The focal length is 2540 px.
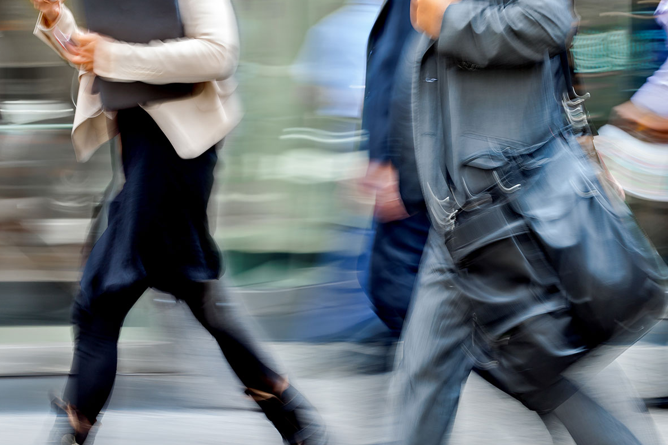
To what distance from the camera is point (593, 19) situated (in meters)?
13.4

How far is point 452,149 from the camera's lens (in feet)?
18.5

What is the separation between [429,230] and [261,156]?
700 centimetres

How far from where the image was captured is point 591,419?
5.44 metres

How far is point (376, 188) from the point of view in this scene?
7.24m

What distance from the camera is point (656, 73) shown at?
970 centimetres

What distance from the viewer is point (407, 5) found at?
718cm

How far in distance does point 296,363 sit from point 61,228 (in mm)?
1647

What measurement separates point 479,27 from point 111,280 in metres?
1.71

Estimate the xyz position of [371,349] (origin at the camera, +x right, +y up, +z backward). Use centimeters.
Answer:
(12, -40, -802)

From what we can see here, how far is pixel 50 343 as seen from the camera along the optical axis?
1222 centimetres

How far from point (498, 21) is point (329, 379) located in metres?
5.99

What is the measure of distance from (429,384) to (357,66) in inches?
180

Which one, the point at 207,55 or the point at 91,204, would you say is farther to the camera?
the point at 91,204

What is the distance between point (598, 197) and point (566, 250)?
0.19m

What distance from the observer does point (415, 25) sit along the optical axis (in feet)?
19.0

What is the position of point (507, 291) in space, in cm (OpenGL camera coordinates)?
(37, -15, -542)

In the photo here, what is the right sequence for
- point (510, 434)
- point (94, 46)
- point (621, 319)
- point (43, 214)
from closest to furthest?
point (621, 319), point (94, 46), point (510, 434), point (43, 214)

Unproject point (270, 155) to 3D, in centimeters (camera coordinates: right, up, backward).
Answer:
(-34, 36, -1361)

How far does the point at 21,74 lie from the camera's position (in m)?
12.7

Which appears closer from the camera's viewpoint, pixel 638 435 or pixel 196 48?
pixel 638 435

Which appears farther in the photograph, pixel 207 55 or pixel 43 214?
pixel 43 214

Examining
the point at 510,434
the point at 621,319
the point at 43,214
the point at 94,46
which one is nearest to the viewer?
the point at 621,319
